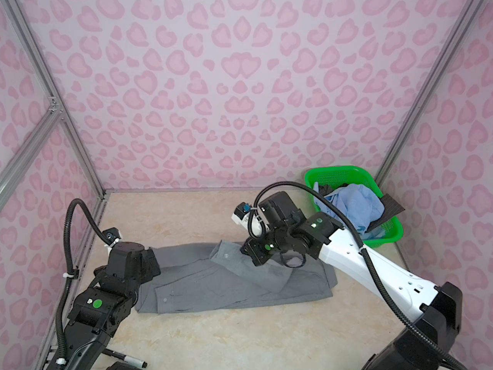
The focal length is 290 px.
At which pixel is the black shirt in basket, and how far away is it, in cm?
(391, 208), 100.9 cm
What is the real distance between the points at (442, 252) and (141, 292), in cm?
96.1
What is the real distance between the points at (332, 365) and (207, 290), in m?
0.42
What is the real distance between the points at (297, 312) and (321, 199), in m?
0.45
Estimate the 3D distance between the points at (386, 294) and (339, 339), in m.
0.49
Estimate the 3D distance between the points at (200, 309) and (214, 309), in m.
0.05
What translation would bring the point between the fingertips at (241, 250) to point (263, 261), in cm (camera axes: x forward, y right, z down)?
-9.9, 4.4, 1.3
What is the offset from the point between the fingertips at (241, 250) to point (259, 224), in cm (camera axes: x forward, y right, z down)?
-9.6, 3.6, -7.5
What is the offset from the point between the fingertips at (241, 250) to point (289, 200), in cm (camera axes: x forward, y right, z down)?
-17.4, 8.9, -12.8
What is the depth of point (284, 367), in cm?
80.4
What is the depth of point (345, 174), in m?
1.18
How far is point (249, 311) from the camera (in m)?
0.90
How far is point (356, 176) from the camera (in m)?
1.17
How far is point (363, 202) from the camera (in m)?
0.97
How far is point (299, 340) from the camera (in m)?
0.84
